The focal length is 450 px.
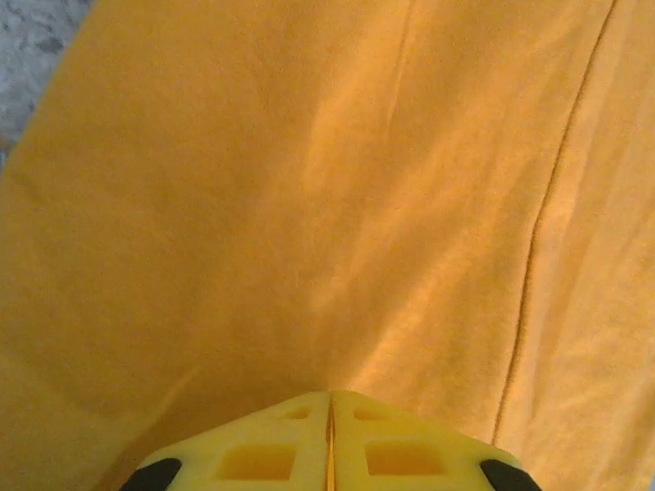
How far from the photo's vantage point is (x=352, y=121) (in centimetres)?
10.0

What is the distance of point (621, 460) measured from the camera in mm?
174

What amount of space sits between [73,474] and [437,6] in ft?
0.42

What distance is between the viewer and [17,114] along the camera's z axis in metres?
0.07

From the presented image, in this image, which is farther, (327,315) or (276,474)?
(327,315)

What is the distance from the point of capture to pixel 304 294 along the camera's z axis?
9.9cm

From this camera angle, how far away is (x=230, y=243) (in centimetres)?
9.1

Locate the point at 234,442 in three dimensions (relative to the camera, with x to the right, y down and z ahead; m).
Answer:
(-0.014, 0.031, 0.070)

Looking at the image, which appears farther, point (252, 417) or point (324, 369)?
point (324, 369)

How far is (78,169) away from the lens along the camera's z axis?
0.08m

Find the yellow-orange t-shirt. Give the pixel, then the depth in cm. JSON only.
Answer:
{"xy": [296, 202], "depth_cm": 9.6}

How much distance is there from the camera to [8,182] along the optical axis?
0.07 meters

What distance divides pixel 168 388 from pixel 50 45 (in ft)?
0.21

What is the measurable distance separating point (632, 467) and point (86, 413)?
0.652 feet

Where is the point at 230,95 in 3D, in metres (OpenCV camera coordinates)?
(-0.019, -0.029, 0.088)

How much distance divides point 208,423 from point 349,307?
39 mm

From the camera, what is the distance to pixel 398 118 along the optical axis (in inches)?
4.19
